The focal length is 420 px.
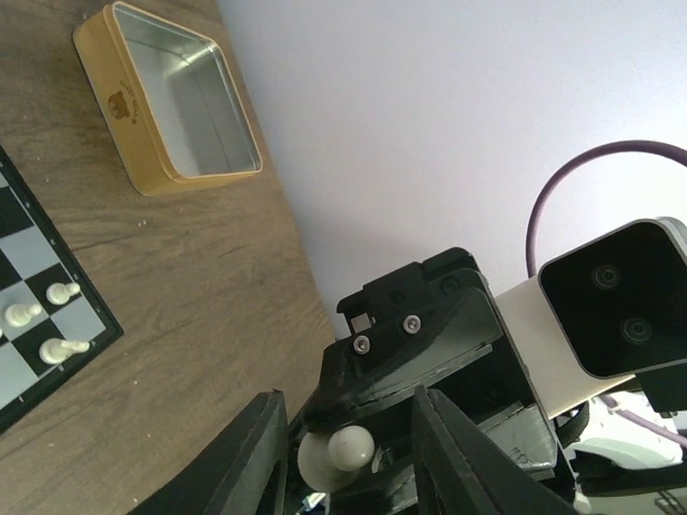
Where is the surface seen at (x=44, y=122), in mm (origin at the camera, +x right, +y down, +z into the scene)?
(-266, -121, 365)

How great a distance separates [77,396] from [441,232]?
582 mm

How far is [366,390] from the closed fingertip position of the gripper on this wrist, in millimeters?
7

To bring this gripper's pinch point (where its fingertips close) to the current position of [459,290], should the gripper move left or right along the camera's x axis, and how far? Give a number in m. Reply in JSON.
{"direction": "right", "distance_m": 0.039}

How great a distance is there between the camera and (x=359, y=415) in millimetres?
97

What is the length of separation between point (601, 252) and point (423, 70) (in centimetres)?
63.8

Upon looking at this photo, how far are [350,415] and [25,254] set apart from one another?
32.0cm

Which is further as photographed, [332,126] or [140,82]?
[332,126]

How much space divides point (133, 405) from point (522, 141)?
642 millimetres

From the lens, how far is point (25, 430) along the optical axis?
0.29 metres

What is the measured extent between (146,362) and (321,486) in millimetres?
358

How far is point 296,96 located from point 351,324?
2.157 ft

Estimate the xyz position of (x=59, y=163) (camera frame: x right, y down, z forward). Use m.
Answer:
(-0.255, -0.086, 0.367)

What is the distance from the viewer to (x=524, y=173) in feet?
2.23

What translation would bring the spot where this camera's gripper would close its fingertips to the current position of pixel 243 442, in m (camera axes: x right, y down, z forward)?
(-0.018, -0.005, -0.027)

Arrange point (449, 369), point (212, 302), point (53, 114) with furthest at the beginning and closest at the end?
point (212, 302), point (53, 114), point (449, 369)

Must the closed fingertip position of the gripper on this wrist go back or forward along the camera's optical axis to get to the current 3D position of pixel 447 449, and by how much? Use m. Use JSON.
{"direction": "back", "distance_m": 0.027}

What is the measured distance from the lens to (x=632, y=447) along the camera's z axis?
1.136ft

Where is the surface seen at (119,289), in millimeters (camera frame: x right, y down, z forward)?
(-214, 26, 391)

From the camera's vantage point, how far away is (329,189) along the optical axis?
0.78 meters

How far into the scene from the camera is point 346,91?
0.73 metres

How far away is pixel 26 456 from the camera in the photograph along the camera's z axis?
0.946 feet

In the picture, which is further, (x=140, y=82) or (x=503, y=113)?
(x=503, y=113)

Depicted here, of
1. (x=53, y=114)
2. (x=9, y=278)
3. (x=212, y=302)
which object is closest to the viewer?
(x=9, y=278)

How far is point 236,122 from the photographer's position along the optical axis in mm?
580

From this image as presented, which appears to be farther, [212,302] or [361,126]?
[361,126]

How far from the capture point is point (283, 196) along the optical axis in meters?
0.75
